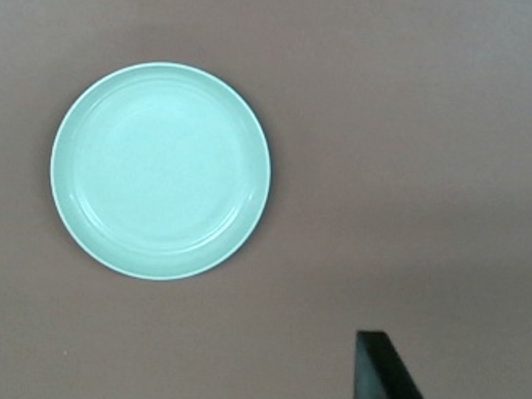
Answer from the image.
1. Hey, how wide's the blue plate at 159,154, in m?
I'd say 0.199 metres.
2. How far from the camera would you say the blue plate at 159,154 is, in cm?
57.4 centimetres.
